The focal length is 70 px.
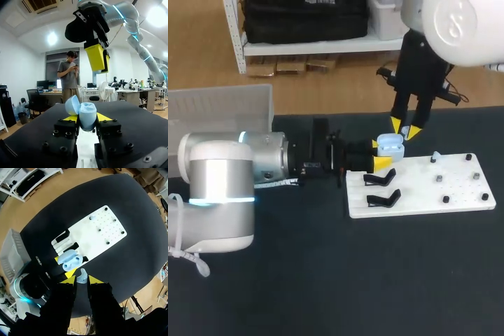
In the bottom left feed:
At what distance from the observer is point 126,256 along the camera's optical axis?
0.29m

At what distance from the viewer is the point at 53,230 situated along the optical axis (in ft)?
1.00

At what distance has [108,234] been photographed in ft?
0.92

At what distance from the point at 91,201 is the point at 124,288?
0.46 metres

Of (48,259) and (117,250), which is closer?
(117,250)

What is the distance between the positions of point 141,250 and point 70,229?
1.127ft

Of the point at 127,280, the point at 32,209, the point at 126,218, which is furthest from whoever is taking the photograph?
the point at 32,209

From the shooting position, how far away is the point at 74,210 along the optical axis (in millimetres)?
288

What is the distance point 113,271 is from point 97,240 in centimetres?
15.1

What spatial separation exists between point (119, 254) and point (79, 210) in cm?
25.8

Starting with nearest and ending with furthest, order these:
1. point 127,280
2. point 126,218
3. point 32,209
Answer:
point 126,218 → point 127,280 → point 32,209

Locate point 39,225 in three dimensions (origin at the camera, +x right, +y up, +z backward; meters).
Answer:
(-0.226, 0.133, -0.308)

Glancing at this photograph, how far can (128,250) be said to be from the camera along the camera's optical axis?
0.29m

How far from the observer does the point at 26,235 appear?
32.0 centimetres

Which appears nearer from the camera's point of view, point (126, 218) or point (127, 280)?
point (126, 218)

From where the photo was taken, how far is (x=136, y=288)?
0.992 feet

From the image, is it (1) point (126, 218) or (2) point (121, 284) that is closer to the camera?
(1) point (126, 218)

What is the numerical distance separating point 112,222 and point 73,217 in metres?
0.17

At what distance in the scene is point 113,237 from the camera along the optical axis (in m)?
0.28

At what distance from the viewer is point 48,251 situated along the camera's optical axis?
12.40 inches

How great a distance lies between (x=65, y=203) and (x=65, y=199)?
31 millimetres

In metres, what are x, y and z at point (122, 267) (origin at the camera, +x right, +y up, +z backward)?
(0.171, -0.070, -0.297)

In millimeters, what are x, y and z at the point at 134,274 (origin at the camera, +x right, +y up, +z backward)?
(251, -113, -295)
